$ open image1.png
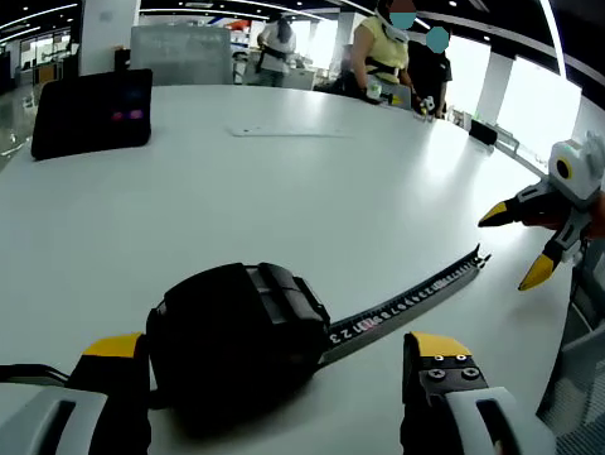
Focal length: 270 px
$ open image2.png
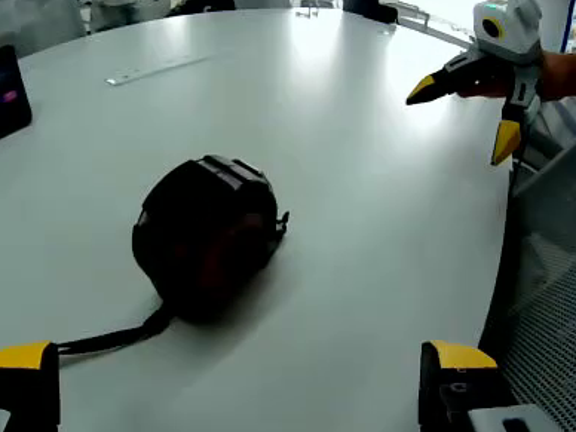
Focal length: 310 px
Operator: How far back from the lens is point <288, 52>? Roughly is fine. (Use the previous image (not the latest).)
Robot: The camera's distance to point <288, 52> comes out to 2350mm.
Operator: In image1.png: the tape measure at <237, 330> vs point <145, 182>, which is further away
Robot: Of the tape measure at <237, 330> and point <145, 182>, the one with the larger depth is point <145, 182>.
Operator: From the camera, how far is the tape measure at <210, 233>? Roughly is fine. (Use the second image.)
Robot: In camera coordinates, the tape measure at <210, 233> has a depth of 143mm.
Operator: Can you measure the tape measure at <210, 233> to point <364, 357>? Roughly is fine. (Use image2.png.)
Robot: The tape measure at <210, 233> and point <364, 357> are 124mm apart.
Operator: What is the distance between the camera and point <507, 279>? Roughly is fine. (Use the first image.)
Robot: The distance from the camera to point <507, 279> is 281mm.
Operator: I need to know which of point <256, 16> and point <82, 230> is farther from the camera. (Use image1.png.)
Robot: Of the pair point <256, 16> and point <82, 230>, the one farther out is point <256, 16>.
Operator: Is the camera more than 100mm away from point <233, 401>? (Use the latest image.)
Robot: Yes.
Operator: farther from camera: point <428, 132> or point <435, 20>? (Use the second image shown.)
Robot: Comparing point <435, 20> and point <428, 132>, the more distant object is point <435, 20>.
